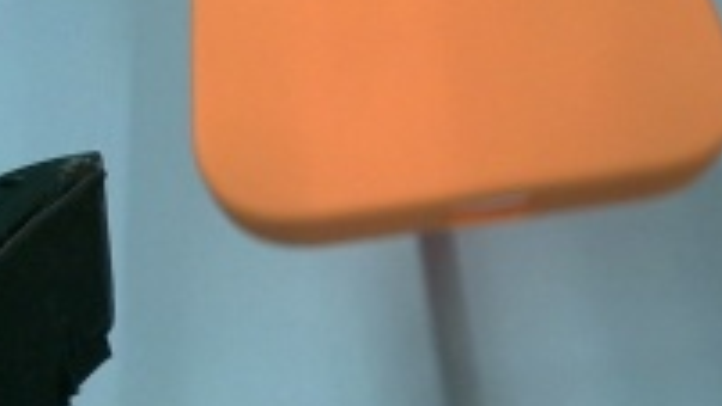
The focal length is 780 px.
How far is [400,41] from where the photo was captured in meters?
0.12

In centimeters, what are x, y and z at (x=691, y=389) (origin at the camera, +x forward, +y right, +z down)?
(17.6, 7.4, 4.1)

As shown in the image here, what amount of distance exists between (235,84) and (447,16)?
1.32 inches

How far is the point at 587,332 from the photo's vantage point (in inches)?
7.16

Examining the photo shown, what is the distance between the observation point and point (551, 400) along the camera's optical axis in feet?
0.58

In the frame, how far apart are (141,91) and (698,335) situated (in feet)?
0.51

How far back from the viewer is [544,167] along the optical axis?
10.5 centimetres

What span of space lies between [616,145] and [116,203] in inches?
5.34

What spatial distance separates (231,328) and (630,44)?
0.11 metres

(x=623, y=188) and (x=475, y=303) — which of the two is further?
(x=475, y=303)

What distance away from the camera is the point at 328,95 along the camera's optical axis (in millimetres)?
112

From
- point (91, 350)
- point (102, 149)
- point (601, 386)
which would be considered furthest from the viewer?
point (102, 149)

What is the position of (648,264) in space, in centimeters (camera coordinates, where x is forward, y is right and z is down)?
(18.8, 6.9, 1.4)

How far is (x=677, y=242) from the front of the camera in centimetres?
18.9

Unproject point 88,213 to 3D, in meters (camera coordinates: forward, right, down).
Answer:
(0.085, -0.029, 0.001)

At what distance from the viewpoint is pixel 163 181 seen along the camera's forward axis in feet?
0.66

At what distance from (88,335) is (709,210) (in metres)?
0.16

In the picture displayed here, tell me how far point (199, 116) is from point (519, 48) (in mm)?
48

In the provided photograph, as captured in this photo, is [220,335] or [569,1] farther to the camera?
[220,335]

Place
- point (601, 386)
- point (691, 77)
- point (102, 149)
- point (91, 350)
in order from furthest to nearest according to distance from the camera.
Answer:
point (102, 149) > point (601, 386) > point (691, 77) > point (91, 350)

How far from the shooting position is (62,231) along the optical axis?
79 millimetres

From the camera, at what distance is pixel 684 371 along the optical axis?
17.7cm
